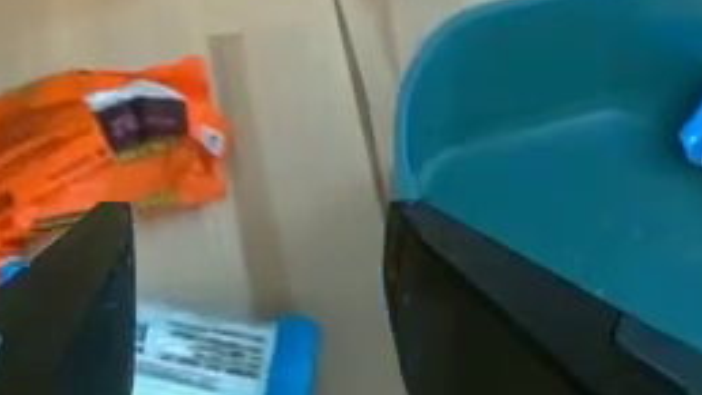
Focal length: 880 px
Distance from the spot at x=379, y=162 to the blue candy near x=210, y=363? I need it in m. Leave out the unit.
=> 0.082
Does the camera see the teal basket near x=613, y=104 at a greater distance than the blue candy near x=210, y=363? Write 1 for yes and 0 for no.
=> 1
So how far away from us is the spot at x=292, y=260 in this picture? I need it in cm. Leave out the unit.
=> 27.1
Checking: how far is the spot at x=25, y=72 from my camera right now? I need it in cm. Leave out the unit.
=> 27.0
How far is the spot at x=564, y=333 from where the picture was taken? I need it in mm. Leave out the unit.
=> 77
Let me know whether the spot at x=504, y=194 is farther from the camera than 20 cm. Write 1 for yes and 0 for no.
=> 1
